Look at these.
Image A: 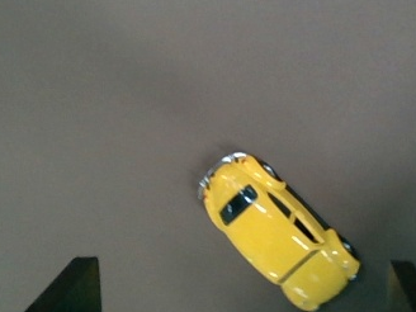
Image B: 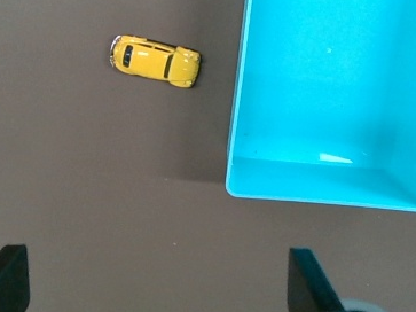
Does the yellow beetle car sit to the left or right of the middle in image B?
left
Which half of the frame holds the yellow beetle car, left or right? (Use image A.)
right
